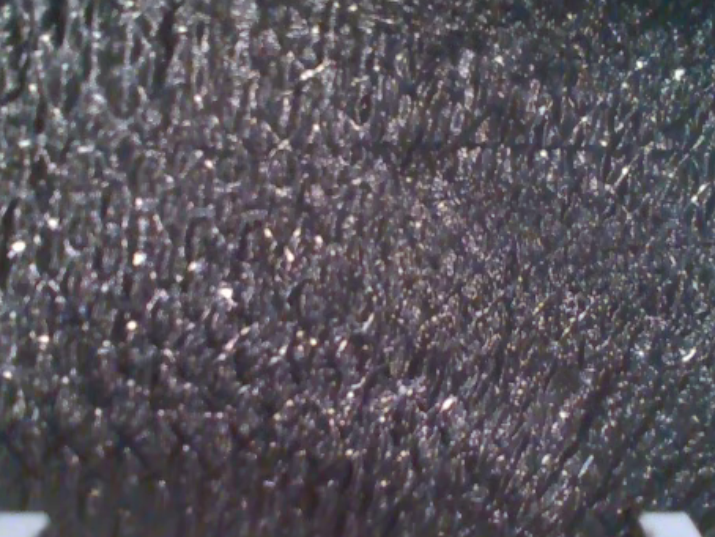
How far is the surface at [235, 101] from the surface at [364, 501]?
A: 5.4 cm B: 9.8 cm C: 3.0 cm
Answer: B
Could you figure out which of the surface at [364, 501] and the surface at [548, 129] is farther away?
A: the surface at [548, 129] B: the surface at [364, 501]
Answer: A
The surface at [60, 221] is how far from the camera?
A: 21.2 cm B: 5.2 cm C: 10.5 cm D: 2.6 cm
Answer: A
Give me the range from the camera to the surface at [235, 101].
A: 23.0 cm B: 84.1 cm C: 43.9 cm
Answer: A
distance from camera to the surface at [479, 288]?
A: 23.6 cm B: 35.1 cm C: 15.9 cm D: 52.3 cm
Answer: A
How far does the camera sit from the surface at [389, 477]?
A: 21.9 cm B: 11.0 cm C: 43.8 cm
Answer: A
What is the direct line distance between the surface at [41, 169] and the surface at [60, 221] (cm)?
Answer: 1.2 cm
